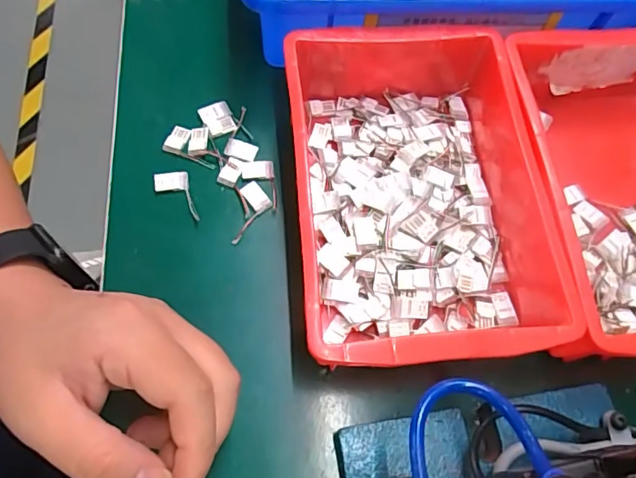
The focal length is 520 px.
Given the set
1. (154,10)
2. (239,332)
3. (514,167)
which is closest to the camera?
(239,332)

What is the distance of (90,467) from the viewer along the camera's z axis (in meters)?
0.20

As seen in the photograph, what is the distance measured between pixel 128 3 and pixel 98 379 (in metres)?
0.28

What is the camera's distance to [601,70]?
33.0cm

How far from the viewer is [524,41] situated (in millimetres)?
311

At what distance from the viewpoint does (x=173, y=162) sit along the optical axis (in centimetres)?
33.2

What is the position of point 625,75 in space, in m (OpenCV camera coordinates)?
(0.201, -0.106, 0.340)

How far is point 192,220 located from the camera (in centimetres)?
31.6

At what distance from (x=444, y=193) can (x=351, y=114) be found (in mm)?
81

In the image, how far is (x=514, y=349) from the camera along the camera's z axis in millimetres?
241

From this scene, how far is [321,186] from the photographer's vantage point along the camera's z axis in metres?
0.32

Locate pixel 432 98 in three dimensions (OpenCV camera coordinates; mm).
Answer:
(77, -94, 350)

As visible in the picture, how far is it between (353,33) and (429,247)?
133 millimetres

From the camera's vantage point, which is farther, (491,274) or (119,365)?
(491,274)

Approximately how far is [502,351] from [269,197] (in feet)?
0.54

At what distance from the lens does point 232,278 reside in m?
0.31

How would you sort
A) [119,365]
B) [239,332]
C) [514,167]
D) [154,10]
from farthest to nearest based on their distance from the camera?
[154,10]
[514,167]
[239,332]
[119,365]

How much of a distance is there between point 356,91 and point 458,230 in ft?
0.38

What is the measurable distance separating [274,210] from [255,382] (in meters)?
0.10

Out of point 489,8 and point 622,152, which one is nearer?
point 489,8

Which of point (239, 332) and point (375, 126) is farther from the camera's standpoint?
point (375, 126)

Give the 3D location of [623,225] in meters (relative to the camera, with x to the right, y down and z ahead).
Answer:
(0.190, -0.009, 0.324)

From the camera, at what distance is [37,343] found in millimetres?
216
